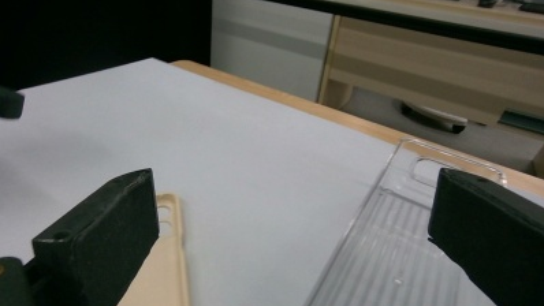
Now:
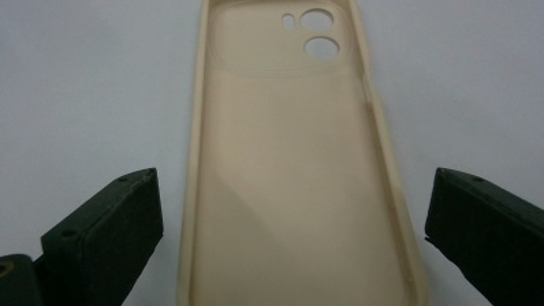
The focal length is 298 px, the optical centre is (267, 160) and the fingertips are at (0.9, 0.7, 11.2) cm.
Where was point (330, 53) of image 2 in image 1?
[166, 230]
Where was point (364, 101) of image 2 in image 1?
[177, 259]
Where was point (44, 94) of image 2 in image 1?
out of view
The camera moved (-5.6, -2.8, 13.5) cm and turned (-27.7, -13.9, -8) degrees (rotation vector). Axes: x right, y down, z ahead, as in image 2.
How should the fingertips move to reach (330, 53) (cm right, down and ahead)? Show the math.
Match in image 1: (166, 230)
Lens distortion: small
Corrected for the turn = (166, 230) rotated by (27.7, 13.9, 8) degrees = (244, 74)
Parallax in x = 244 - 330 = -86 px
Pixels from centre = 244 - 267 = -23 px
Depth = (focal length · move right - pixels from centre · move ahead) / parallax = (298 · (-5.6) - (-23) · 13.5) / (-86) = (-1668.8 - (-310.5)) / (-86) = -1358.3 / (-86) = 15.8 cm
Right of the camera = (x - centre x) · depth / focal length = (330 - 267) · 15.8 / 298 = 3.3 cm
Down from the camera = (y - centre y) · depth / focal length = (53 - 160) · 15.8 / 298 = -5.7 cm
From the fingertips = (right, down, depth) - fingertips = (3.3, -5.7, 15.8) - (0.9, 0.7, 11.2) = (2.4, -6.4, 4.6) cm
Between the fingers? no
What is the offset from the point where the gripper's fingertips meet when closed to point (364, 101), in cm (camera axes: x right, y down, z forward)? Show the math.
Match in image 1: (177, 259)
Lens distortion: small
Corrected for the turn = (177, 259) rotated by (27.7, 13.9, 8) degrees = (252, 102)
Parallax in x = 252 - 364 = -112 px
Pixels from centre = 252 - 267 = -15 px
Depth = (focal length · move right - pixels from centre · move ahead) / parallax = (298 · (-5.6) - (-15) · 13.5) / (-112) = (-1668.8 - (-202.5)) / (-112) = -1466.3 / (-112) = 13.1 cm
Right of the camera = (x - centre x) · depth / focal length = (364 - 267) · 13.1 / 298 = 4.3 cm
Down from the camera = (y - centre y) · depth / focal length = (101 - 160) · 13.1 / 298 = -2.6 cm
From the fingertips = (right, down, depth) - fingertips = (4.3, -2.6, 13.1) - (0.9, 0.7, 11.2) = (3.4, -3.3, 1.9) cm
Between the fingers? no
